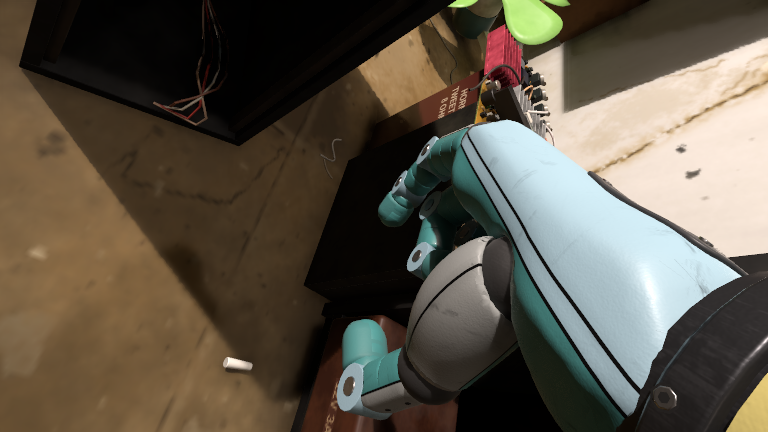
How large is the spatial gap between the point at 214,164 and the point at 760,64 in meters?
0.79

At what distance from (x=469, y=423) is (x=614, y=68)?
2.351 ft

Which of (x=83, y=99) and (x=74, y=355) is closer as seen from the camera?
(x=74, y=355)

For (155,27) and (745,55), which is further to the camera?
(745,55)

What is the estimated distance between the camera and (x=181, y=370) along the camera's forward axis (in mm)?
335

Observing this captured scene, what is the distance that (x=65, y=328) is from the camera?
286 mm

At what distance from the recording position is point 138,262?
32.9cm

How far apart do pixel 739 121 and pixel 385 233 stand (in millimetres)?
569

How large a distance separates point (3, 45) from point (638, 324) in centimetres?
42.1

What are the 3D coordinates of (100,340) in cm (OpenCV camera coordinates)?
(-21.3, 9.3, 29.9)

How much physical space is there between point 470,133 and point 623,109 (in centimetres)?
73.7

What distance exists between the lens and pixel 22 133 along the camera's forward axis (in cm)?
29.2

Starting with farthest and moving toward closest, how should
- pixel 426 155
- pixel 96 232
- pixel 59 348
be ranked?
pixel 96 232 → pixel 59 348 → pixel 426 155

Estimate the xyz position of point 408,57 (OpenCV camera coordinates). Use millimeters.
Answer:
(43, -281, 706)

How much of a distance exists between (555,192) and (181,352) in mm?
345

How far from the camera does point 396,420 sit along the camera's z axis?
350 millimetres

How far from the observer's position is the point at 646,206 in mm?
602

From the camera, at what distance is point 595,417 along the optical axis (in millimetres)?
69

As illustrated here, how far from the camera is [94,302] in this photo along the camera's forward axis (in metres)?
0.30

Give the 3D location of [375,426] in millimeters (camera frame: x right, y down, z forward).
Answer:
(-7, 175, 331)

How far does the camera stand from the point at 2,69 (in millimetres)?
291

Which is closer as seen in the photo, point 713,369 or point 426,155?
point 713,369

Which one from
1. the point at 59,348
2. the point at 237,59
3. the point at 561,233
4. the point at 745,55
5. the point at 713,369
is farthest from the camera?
the point at 745,55
